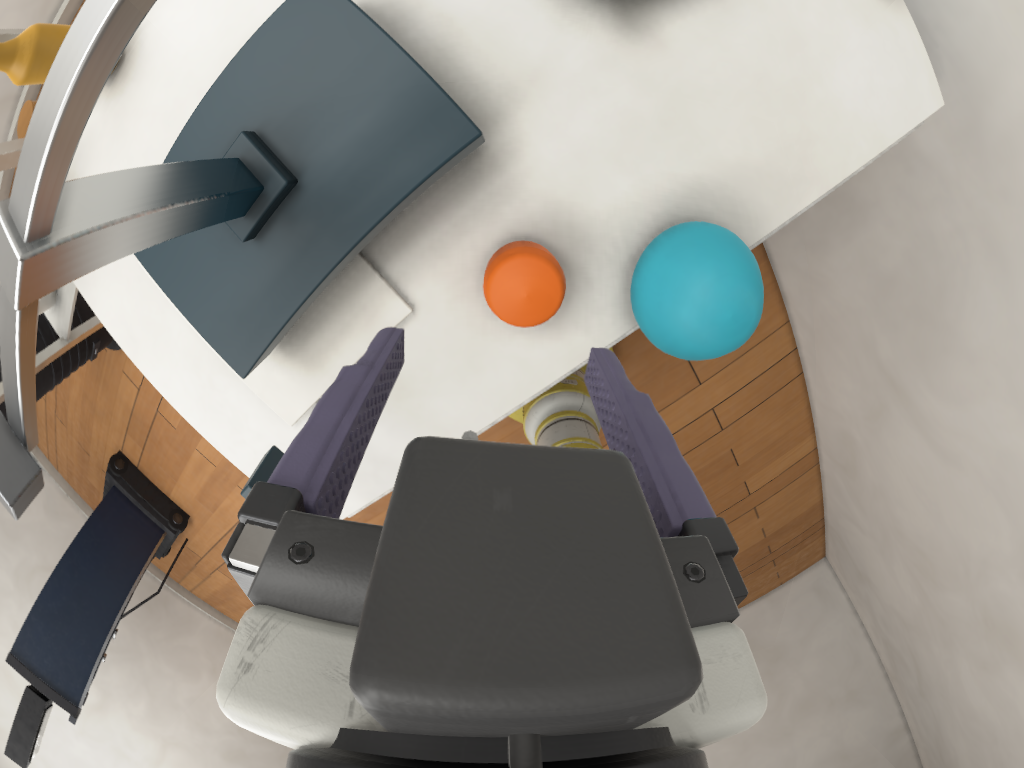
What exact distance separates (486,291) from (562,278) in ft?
0.157

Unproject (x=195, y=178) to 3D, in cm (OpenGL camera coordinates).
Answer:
(-14.7, 9.6, -11.9)

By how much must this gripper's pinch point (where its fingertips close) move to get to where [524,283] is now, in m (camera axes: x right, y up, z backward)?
(0.014, 0.047, -0.058)

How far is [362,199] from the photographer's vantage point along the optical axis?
0.622ft

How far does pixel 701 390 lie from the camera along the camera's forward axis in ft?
4.360

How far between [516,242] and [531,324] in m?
0.057

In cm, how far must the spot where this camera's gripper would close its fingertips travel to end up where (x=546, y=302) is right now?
8.2

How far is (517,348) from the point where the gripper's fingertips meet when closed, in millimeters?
139

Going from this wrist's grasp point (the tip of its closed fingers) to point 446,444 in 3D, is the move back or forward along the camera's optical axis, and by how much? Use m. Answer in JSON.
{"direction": "back", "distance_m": 0.119}

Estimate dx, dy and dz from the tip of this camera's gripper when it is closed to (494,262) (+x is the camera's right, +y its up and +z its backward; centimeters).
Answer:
(-0.4, 6.2, -6.4)

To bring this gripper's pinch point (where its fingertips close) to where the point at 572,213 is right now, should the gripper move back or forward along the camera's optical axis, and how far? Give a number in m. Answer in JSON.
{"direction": "forward", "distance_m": 0.085}

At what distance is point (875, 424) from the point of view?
86.1 centimetres

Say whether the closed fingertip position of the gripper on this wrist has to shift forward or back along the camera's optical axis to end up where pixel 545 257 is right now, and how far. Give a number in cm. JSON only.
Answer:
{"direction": "forward", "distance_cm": 5.8}

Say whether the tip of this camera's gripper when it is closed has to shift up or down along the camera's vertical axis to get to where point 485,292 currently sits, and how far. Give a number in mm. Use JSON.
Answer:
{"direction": "up", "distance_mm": 45}

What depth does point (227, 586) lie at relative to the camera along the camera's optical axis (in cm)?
212.8

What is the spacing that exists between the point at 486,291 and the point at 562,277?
48 mm

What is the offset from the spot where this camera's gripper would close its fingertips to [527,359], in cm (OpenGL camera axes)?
(1.9, 0.7, -14.2)

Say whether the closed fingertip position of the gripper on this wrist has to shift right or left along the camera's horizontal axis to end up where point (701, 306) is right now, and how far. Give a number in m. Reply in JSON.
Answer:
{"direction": "right", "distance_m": 0.122}

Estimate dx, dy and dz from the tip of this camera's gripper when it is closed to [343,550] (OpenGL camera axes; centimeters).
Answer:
(-2.1, -4.0, 11.3)

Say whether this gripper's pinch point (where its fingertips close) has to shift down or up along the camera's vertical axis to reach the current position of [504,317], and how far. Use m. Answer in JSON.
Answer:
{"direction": "up", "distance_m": 0.029}
